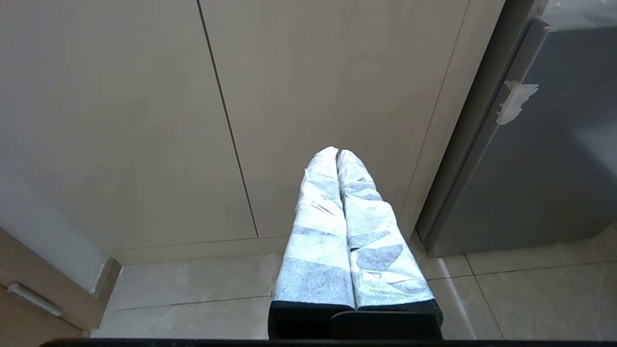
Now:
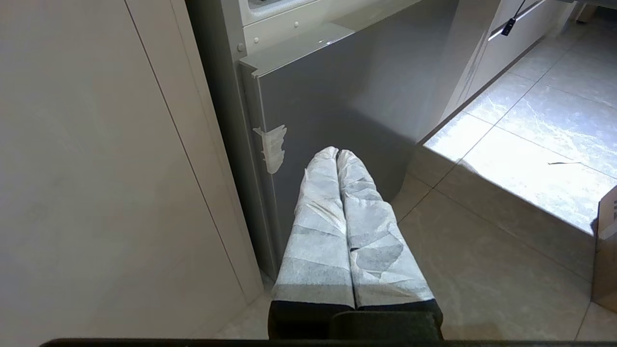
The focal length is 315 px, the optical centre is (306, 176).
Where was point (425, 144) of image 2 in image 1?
hidden
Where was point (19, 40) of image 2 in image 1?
out of view
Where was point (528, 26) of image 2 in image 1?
out of view
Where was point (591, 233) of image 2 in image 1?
out of view
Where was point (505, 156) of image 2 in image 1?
out of view
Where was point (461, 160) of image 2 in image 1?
hidden
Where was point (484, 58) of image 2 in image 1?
out of view
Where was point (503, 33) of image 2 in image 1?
out of view
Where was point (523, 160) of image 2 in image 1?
out of view
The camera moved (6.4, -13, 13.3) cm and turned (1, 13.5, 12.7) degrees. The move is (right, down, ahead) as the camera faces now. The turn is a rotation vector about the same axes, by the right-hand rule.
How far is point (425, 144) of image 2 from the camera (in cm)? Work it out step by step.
In image 1: hidden, so can't triangulate
Depth by eye ≈ 143.4 cm
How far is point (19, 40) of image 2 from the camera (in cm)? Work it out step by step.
In image 1: out of view, so can't triangulate
Depth by eye ≈ 27.5 cm
